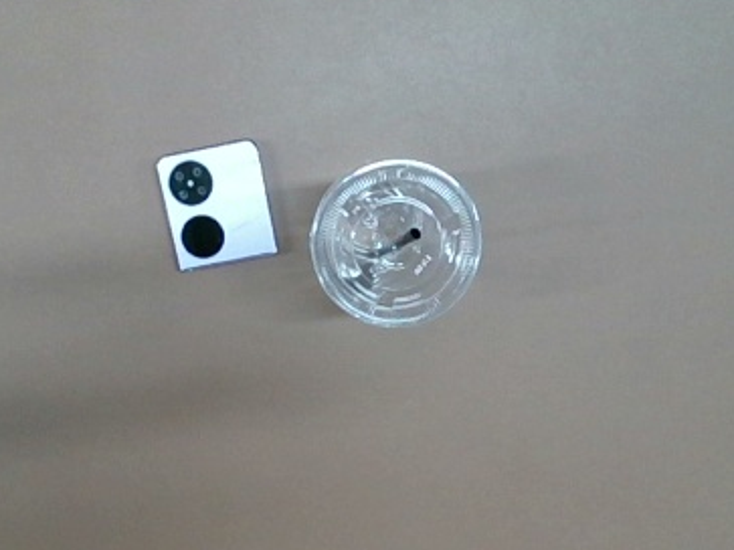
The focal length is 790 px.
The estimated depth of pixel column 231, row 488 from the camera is 62.4 centimeters.
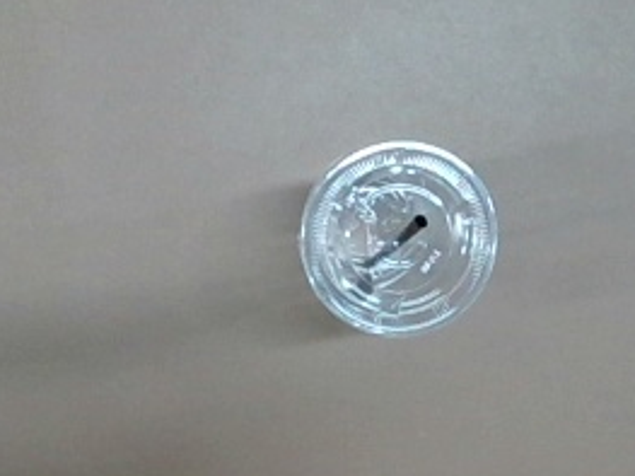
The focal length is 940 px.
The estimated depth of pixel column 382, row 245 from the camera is 48.4 centimeters.
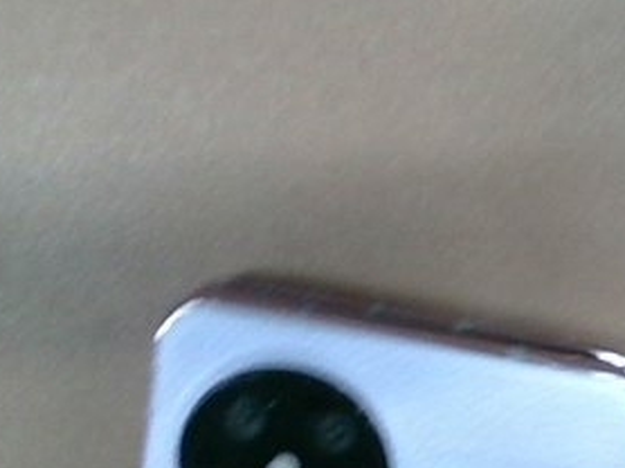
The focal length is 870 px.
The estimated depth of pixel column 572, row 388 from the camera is 12.1 centimeters.
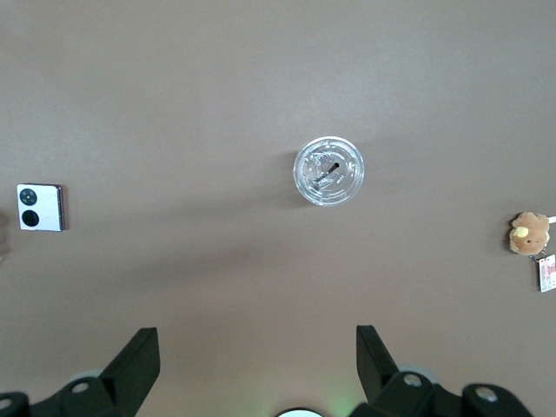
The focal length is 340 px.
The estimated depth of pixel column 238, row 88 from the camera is 58.1 centimeters.
